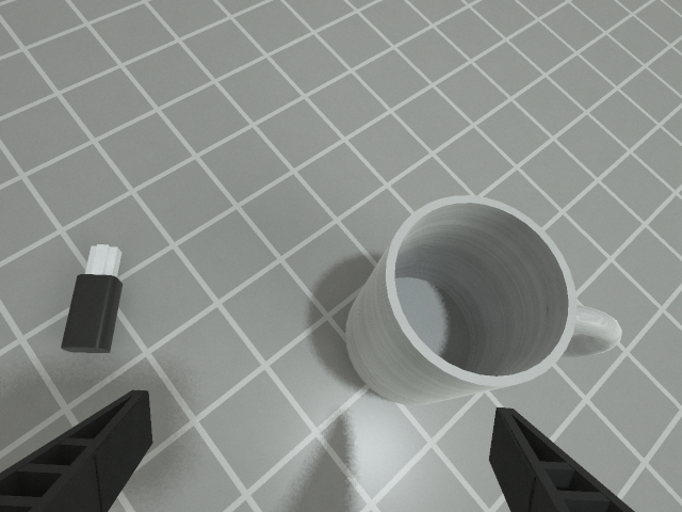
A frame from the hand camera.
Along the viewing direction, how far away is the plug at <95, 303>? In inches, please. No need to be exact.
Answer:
It's about 8 inches away.
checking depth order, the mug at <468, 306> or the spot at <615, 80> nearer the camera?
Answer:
The mug at <468, 306> is nearer.
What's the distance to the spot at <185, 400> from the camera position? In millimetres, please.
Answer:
I'd say 197 millimetres.
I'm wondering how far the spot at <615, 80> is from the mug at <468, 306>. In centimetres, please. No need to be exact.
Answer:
I get 22 centimetres.
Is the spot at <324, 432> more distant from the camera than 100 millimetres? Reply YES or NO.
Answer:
YES
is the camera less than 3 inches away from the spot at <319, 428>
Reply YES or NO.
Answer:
NO
